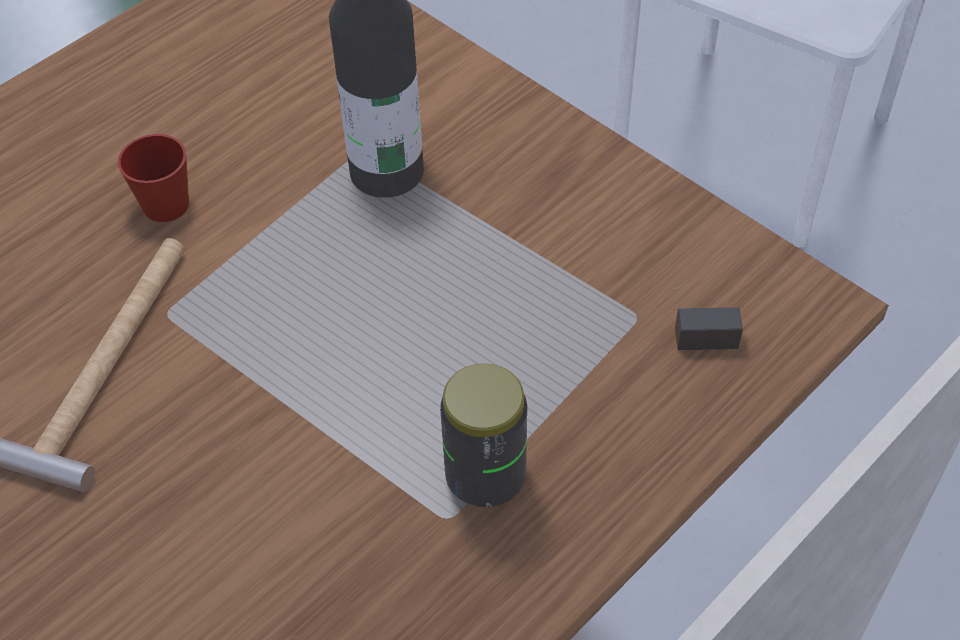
- farther from camera (the jar at pixel (484, 434) vs the block at pixel (708, 328)): block
- the cup at pixel (156, 165) depth value (metres): 1.54
- camera range to the hammer at pixel (90, 384) (metres): 1.37
- the cup at pixel (156, 165) distance from the jar at pixel (484, 434) (metres): 0.58
- pixel (113, 117) z distance from camera (metres): 1.64
